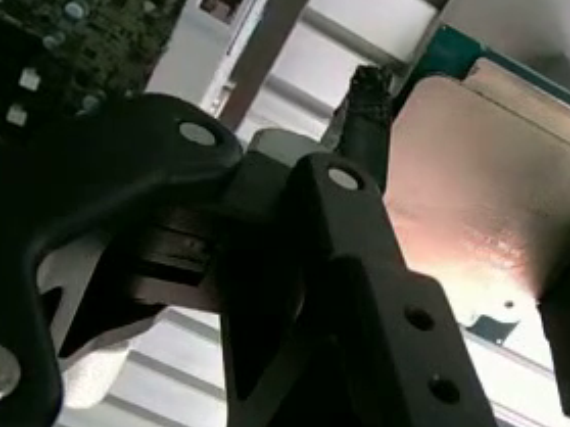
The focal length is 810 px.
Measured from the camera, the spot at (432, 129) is 13.4 centimeters away.
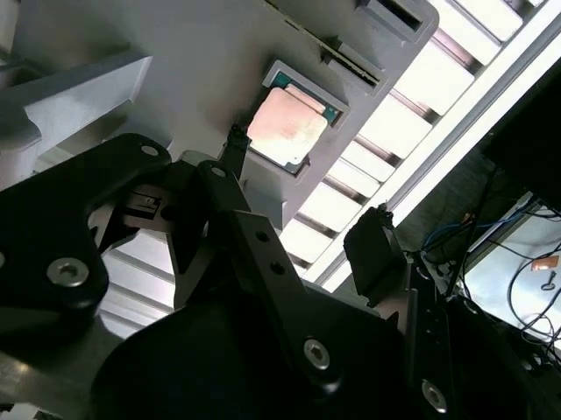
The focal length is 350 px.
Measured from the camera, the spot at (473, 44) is 22.0 centimeters away.
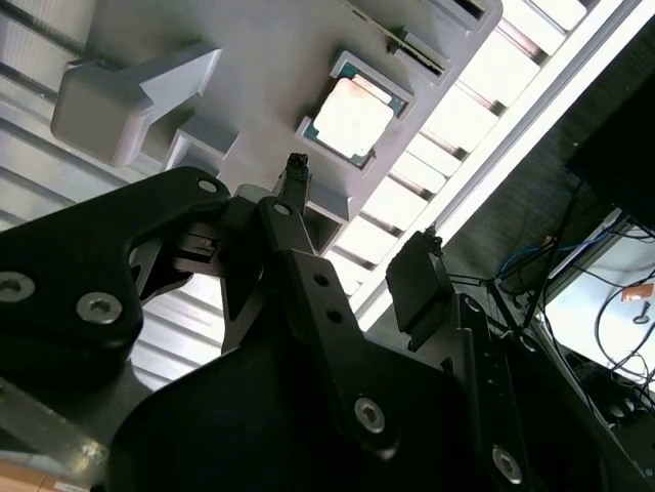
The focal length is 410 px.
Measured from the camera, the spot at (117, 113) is 14.5 centimeters away.
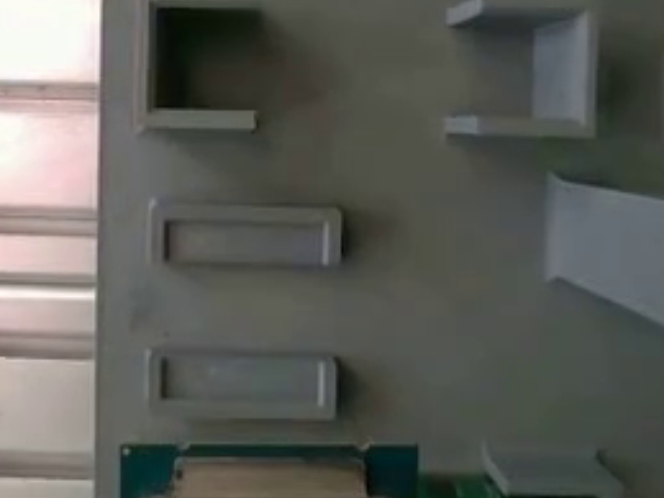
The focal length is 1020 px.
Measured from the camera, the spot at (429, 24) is 31.9 centimeters away.
